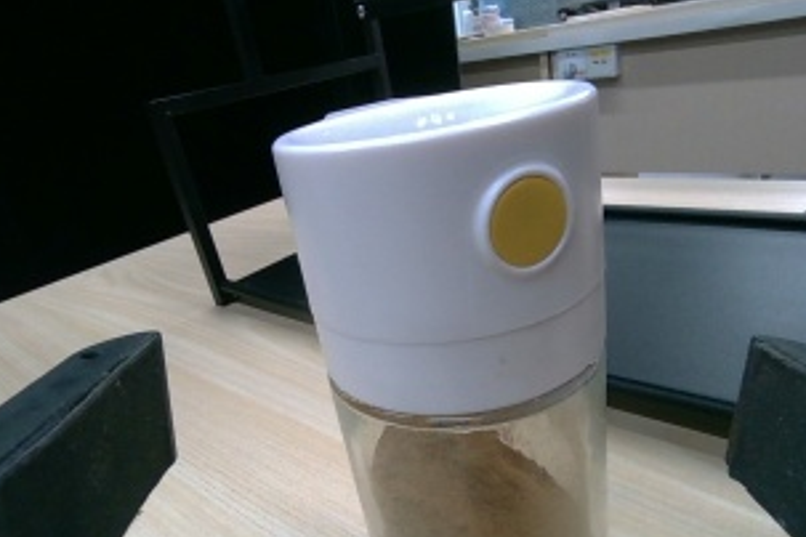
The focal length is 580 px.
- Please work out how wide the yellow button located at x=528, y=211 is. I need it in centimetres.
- 1.5 cm.
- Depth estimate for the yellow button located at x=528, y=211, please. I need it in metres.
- 0.098 m.
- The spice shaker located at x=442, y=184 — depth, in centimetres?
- 9.4 cm.
